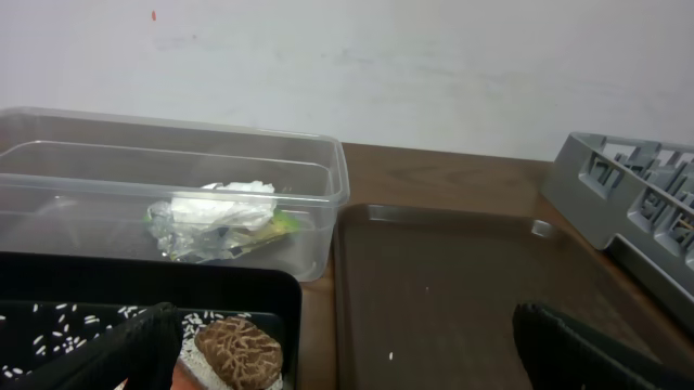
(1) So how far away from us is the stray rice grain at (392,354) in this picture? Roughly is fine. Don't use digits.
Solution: twenty-seven centimetres
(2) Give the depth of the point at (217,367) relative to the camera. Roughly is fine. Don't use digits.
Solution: twenty-three centimetres
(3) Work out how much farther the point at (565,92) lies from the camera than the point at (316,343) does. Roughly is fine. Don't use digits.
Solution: thirty-four centimetres
